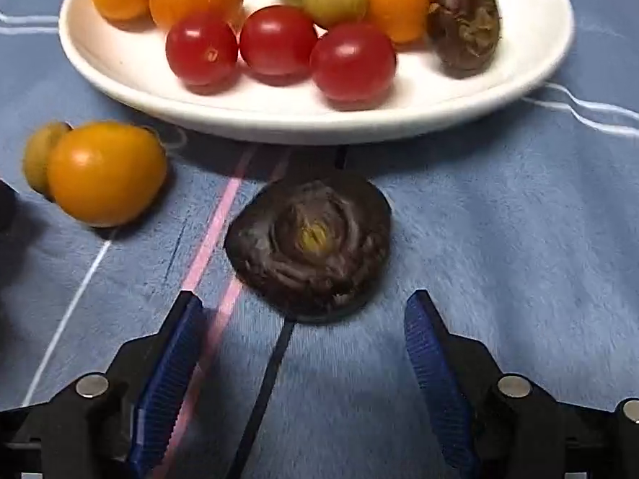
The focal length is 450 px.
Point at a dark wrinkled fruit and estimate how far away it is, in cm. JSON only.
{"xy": [309, 244], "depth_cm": 11.7}
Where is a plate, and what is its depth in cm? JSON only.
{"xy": [124, 62], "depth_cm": 18.5}
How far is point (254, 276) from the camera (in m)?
0.116
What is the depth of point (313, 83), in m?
0.175
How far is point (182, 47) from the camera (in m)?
0.160
